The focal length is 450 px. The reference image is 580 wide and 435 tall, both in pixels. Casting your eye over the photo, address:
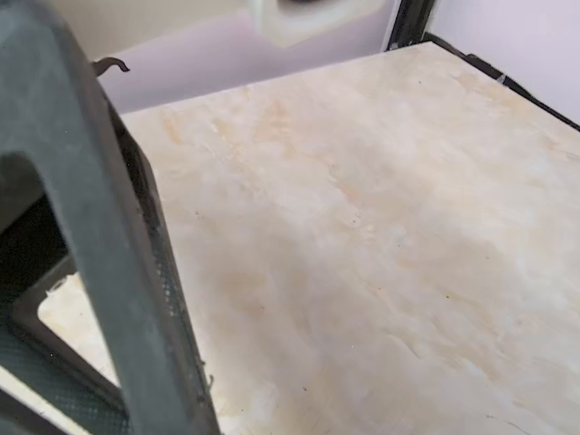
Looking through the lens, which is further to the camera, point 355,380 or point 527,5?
point 527,5

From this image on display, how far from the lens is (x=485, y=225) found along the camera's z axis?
1.389 feet

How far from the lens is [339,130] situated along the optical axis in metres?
0.496

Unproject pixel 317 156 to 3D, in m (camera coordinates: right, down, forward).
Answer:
(0.021, -0.054, 0.461)

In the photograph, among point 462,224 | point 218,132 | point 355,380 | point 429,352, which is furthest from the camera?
point 218,132

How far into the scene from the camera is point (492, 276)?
1.261ft

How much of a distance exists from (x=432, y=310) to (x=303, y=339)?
96mm

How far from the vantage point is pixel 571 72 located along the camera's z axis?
573 millimetres

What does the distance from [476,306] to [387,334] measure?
0.071 meters

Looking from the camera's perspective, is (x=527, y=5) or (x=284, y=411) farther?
(x=527, y=5)

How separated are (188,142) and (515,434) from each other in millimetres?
335

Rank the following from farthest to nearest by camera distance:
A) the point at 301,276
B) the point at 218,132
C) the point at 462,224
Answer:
1. the point at 218,132
2. the point at 462,224
3. the point at 301,276

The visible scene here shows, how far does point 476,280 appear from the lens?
1.243ft

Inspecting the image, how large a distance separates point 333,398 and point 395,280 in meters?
0.109

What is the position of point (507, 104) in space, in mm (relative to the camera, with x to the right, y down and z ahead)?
(216, -108, 563)

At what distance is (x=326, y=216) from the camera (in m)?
0.405

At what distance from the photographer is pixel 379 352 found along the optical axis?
320 mm

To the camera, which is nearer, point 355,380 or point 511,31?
point 355,380

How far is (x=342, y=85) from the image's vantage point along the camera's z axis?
561 millimetres

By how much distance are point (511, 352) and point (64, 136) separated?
0.343 meters

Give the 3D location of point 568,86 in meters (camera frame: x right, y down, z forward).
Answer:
(0.277, -0.124, 0.578)

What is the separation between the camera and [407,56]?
0.624 m

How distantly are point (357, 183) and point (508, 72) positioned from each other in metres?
0.290
